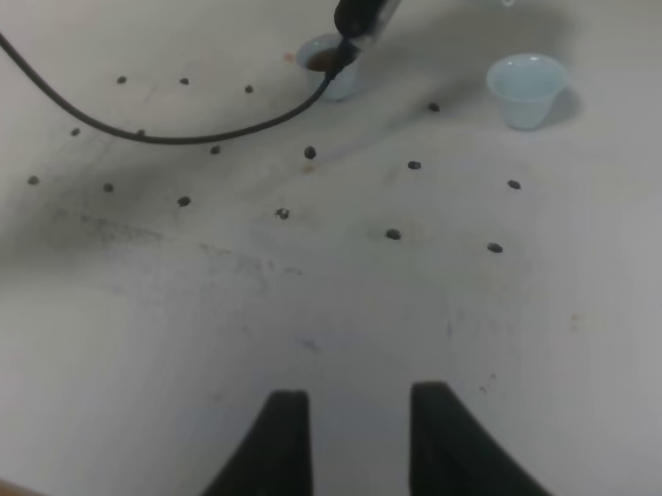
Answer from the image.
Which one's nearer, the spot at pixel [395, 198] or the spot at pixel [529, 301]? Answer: spot at pixel [529, 301]
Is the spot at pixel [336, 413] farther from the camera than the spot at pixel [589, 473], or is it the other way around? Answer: spot at pixel [336, 413]
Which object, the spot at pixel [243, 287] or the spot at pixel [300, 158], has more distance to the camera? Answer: spot at pixel [300, 158]
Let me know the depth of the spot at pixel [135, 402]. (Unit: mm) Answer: 451
